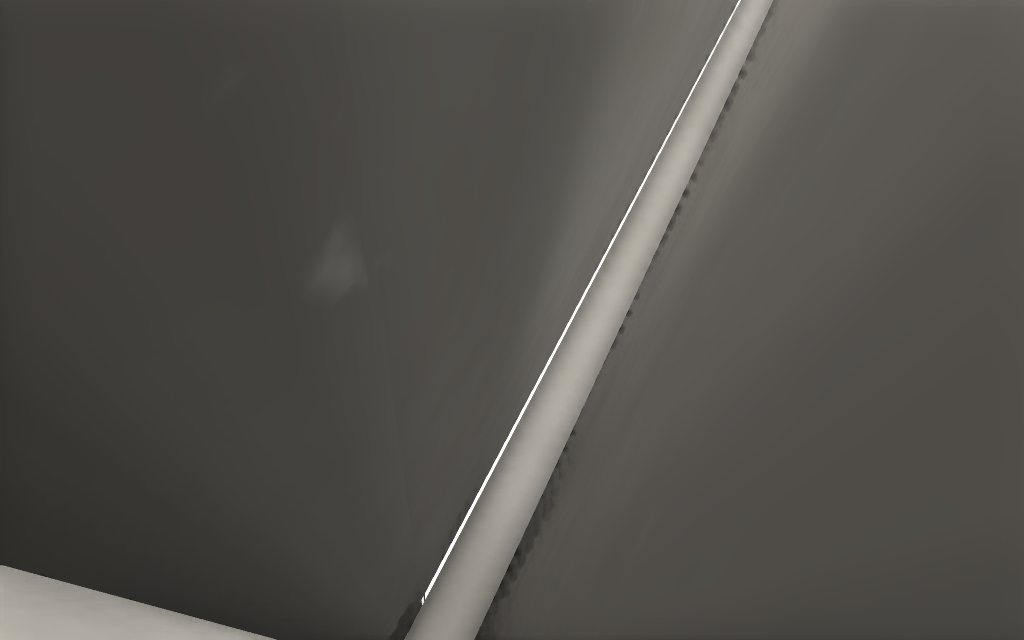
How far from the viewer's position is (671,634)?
9.9 cm

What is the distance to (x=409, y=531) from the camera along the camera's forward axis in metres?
0.480

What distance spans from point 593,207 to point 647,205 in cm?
89.6

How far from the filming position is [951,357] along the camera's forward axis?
0.059 metres

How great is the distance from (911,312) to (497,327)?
0.362m

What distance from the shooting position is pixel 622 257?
4.635 feet

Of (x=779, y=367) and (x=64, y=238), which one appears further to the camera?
(x=779, y=367)

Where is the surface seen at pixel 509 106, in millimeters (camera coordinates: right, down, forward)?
(-1, -81, 226)

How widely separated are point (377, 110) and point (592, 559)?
0.164 meters

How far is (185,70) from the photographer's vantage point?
0.084 metres

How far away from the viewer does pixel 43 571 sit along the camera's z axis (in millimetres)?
103

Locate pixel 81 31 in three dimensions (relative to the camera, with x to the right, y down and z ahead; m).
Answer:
(-0.049, -0.033, 0.068)

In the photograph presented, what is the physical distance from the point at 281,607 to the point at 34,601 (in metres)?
0.182

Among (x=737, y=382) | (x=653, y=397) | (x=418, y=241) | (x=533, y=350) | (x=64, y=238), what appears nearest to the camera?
(x=64, y=238)

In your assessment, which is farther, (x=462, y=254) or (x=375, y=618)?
(x=375, y=618)

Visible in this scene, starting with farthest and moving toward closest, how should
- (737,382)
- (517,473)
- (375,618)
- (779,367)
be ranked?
1. (517,473)
2. (375,618)
3. (737,382)
4. (779,367)

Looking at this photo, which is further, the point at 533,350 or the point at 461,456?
the point at 533,350

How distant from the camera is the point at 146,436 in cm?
11.3

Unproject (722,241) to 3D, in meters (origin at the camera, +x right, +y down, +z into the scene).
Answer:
(0.099, -0.037, 0.280)

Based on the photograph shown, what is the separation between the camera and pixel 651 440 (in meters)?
0.210

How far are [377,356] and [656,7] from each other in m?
0.369

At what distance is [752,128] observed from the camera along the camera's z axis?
0.414 meters

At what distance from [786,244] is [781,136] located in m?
0.126
